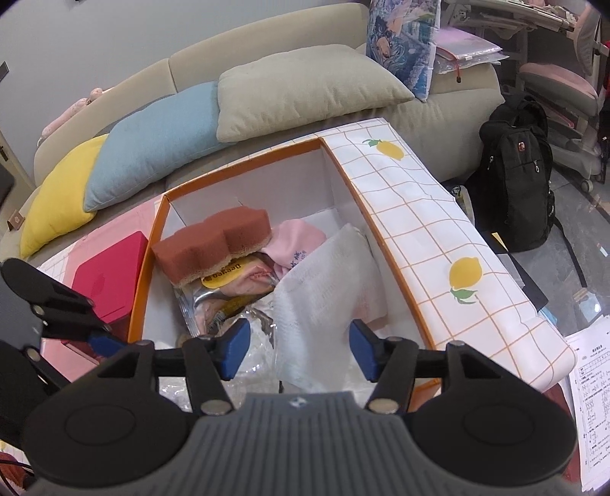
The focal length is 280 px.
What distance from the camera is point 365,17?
3.032 ft

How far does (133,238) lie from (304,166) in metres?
0.22

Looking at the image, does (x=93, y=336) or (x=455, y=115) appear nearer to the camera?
(x=93, y=336)

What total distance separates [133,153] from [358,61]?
1.917 feet

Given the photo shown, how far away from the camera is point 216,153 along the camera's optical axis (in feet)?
1.98

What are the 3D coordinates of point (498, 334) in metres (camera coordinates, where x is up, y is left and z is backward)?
(-0.077, -0.197, -0.229)

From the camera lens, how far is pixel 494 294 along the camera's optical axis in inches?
10.10

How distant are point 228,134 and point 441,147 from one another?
54.0 centimetres

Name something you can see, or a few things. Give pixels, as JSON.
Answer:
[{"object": "white cloth", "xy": [327, 289]}]

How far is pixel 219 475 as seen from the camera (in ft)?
0.11

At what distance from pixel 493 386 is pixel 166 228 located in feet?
1.09

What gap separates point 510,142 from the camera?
1.728 ft

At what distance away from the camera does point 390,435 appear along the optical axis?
4.4 centimetres

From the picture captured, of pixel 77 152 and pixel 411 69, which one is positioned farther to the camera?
pixel 77 152

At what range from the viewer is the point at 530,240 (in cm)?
63.3

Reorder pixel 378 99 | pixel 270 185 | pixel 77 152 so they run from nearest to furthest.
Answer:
pixel 270 185 → pixel 378 99 → pixel 77 152

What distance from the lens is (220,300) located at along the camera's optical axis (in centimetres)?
26.5

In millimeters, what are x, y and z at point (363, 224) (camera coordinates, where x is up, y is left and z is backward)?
(27, -52, -233)
